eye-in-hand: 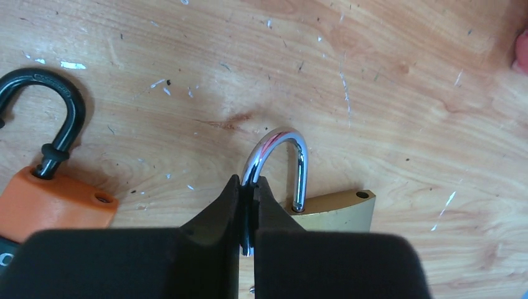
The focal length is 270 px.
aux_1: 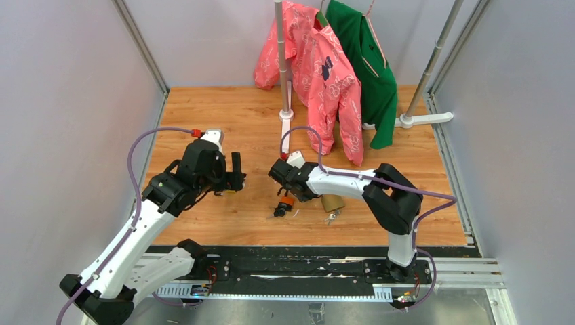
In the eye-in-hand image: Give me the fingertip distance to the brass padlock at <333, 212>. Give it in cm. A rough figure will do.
6cm
